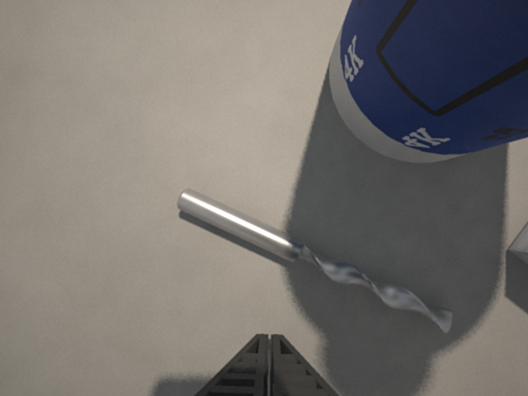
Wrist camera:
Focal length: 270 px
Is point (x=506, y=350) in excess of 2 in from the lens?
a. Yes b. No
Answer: a
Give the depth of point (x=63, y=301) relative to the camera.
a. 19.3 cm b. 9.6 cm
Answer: b
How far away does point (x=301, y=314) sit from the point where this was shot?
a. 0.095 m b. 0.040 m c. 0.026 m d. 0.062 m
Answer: a
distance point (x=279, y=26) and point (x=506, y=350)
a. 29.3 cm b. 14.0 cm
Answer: b
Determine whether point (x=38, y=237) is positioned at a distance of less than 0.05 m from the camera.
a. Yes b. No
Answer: b
